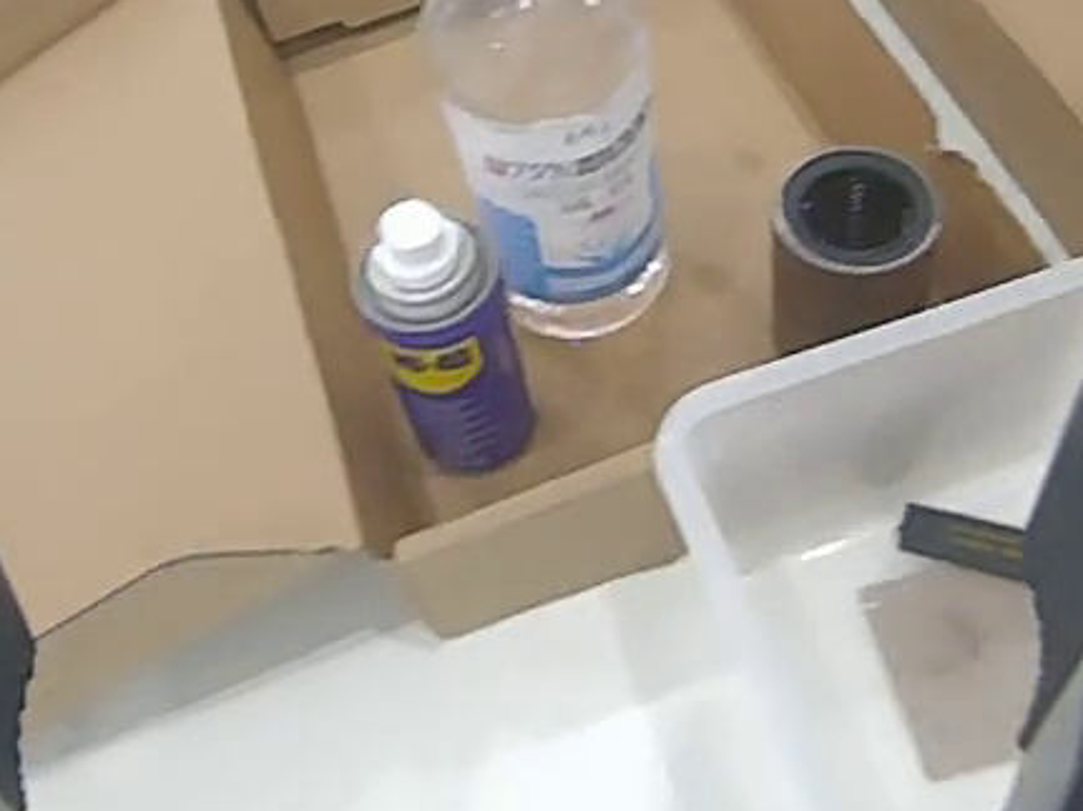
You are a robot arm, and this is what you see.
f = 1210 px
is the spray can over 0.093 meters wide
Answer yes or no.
no
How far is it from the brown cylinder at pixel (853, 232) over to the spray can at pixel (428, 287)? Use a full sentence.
The distance from the brown cylinder at pixel (853, 232) to the spray can at pixel (428, 287) is 0.144 meters.
